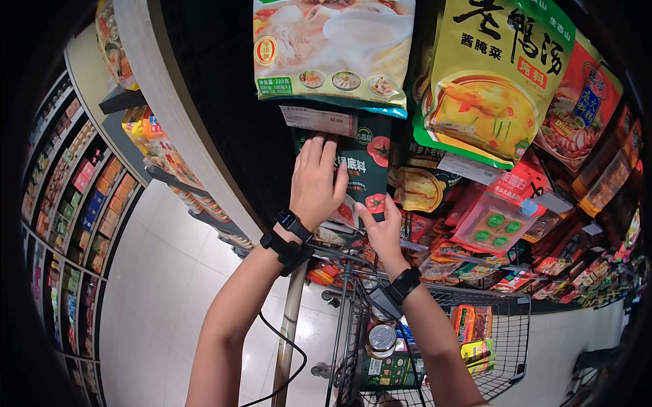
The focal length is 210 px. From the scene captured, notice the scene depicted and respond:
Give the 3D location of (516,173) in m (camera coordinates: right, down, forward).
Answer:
(0.342, -0.067, 0.292)

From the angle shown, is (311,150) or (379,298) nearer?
(311,150)

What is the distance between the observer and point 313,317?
1.135 metres

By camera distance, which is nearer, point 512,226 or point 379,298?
point 379,298

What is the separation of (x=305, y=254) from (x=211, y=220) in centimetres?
60.0

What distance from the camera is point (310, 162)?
28.6 centimetres

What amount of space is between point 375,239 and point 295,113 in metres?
0.234

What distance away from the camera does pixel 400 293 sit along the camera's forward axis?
0.321 m

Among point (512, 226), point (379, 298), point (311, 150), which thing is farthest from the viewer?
point (512, 226)

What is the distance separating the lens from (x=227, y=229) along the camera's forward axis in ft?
2.382

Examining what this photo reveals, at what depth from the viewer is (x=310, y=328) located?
1091 mm

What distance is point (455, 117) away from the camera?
0.181 metres

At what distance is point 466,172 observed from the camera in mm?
246

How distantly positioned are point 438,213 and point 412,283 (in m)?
0.327

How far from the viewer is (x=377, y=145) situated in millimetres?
274

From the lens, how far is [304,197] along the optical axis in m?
0.291

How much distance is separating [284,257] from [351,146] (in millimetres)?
184

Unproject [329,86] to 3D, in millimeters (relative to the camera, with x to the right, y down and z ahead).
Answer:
(-9, -111, 166)

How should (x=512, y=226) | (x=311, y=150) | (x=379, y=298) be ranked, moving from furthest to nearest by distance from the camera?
(x=512, y=226), (x=379, y=298), (x=311, y=150)

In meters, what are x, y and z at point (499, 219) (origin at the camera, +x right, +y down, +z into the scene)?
(0.350, 0.023, 0.359)

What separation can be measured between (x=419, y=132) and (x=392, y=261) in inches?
8.64

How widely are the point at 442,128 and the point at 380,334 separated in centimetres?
57.4
